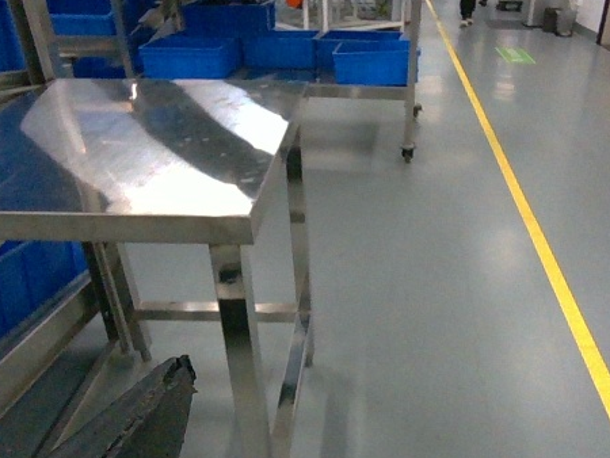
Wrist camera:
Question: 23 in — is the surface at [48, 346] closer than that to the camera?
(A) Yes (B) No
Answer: B

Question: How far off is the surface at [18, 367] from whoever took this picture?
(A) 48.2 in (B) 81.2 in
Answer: A

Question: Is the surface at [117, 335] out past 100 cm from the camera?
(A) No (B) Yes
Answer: B

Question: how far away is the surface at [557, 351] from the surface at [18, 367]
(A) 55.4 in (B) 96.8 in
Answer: A

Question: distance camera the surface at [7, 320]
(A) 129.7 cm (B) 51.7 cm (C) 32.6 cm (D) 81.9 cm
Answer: A

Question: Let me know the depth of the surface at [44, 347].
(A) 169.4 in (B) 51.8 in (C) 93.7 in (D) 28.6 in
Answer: B

